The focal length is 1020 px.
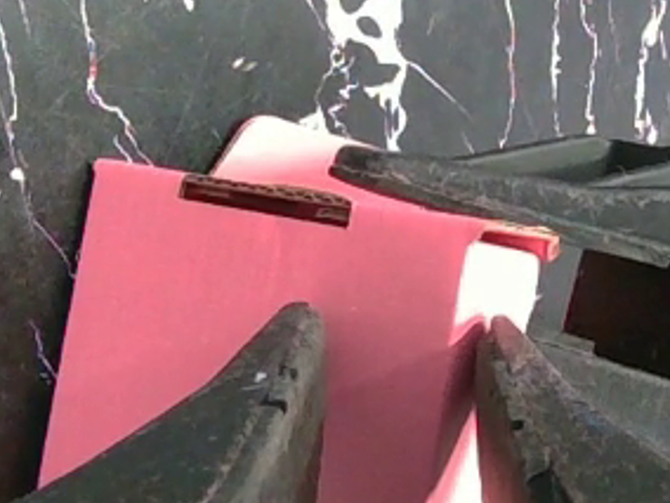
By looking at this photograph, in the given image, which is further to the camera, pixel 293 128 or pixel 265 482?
pixel 293 128

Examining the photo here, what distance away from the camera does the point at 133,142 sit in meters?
0.192

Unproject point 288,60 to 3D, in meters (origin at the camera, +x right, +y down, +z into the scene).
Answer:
(-0.009, -0.041, 0.220)

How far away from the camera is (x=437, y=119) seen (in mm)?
266

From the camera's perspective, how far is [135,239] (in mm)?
174

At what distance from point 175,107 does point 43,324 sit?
1.87 inches

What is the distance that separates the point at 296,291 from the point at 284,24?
8.2 cm

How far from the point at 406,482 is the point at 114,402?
0.190ft

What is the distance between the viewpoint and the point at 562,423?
0.317 feet

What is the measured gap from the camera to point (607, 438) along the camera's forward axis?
3.67 inches

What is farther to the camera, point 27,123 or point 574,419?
point 27,123

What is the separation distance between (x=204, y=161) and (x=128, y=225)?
0.035 metres

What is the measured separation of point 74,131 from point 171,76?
0.077 ft

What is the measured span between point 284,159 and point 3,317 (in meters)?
0.064

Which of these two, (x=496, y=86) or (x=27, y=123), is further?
(x=496, y=86)

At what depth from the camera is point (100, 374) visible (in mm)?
177

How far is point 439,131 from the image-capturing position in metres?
0.269

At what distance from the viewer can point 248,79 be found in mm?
211

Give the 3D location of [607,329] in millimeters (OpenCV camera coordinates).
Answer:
(59, 17, 216)

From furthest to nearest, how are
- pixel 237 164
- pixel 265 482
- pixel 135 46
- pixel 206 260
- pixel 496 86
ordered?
pixel 496 86 > pixel 237 164 > pixel 135 46 > pixel 206 260 > pixel 265 482

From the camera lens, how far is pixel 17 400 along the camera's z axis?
183 mm

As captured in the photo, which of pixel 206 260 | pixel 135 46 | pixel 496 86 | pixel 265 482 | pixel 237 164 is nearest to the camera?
pixel 265 482

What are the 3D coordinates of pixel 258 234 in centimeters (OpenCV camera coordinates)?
(-1.2, -0.3, 16.0)
